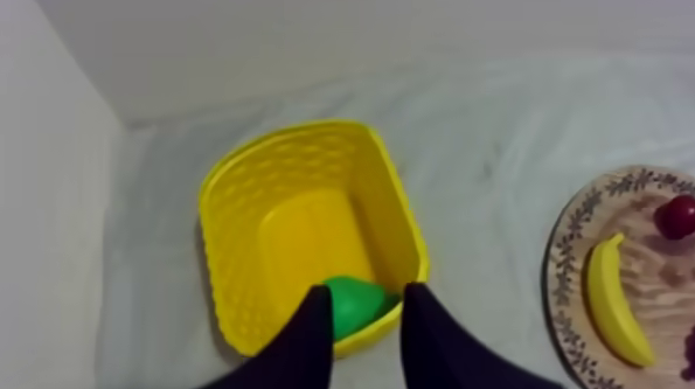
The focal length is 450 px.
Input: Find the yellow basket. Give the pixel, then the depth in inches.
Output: (234,252), 18.6 inches
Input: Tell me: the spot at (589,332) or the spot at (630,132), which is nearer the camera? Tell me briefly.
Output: The spot at (589,332) sits closer.
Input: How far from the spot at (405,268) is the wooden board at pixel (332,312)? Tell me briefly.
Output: This photo doesn't show any wooden board.
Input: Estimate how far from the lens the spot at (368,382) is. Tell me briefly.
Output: I'd estimate 17.1 inches.
